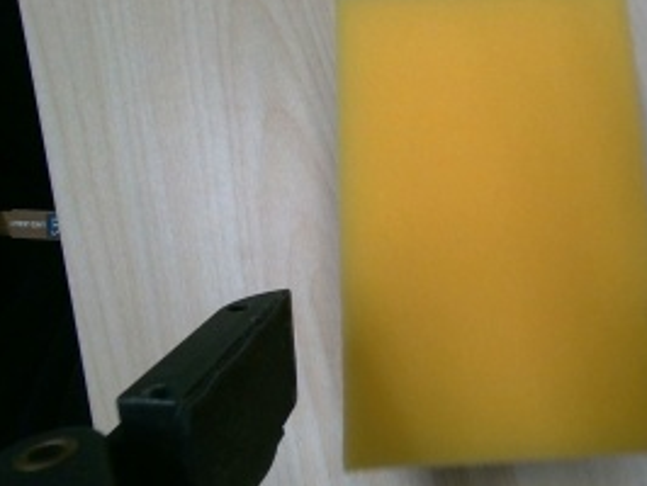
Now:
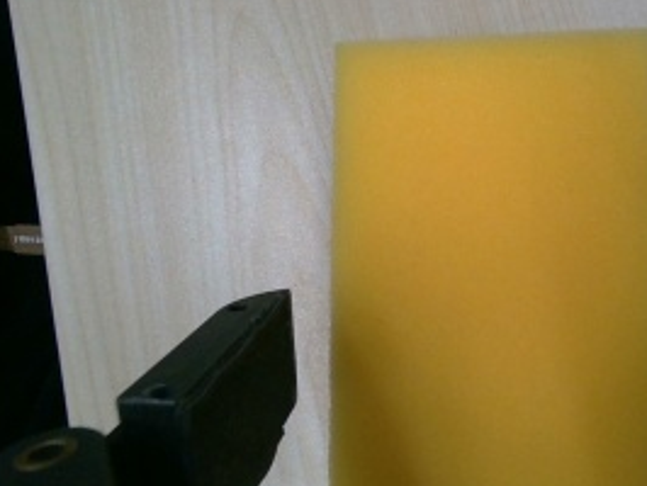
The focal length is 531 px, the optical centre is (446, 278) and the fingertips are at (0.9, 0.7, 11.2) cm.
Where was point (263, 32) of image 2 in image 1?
out of view
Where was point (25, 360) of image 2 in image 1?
[24, 341]
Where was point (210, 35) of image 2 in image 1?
[211, 1]
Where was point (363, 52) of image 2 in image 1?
out of view
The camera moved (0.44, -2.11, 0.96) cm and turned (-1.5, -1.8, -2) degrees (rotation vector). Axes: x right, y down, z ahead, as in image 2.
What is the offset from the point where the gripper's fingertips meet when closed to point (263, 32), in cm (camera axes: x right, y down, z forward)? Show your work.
Match in image 1: out of view, so can't triangulate
Estimated depth ≈ 15.5 cm
Right of the camera = (x - centre x) * depth / focal length = (263 - 446) * 15.5 / 531 = -5.3 cm
Down from the camera = (y - centre y) * depth / focal length = (32 - 278) * 15.5 / 531 = -7.2 cm
From the fingertips = (right, down, depth) - fingertips = (-5.3, -7.2, 15.5) - (0.9, 0.7, 11.2) = (-6.2, -7.9, 4.3) cm
Between the fingers? no
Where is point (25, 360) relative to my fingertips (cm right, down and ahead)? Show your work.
Match in image 1: (24, 341)
Lens distortion: small
Corrected for the turn = (24, 341) rotated by (1.5, 1.8, 2) degrees = (50, 312)
Shift in y = 312 - 360 = -48 px
Pixels from centre = 312 - 278 = 34 px
Depth = (focal length * move down - pixels from centre * move ahead) / shift = (531 * (-2.11) - 34 * 0.96) / (-48) = (-1120.41 - 32.64) / (-48) = -1153.05 / (-48) = 24.0 cm
Right of the camera ≈ -19.3 cm
Down from the camera ≈ 3.8 cm
From the fingertips = (right, down, depth) - fingertips = (-19.3, 3.8, 24.0) - (0.9, 0.7, 11.2) = (-20.2, 3.1, 12.8) cm
Between the fingers? no
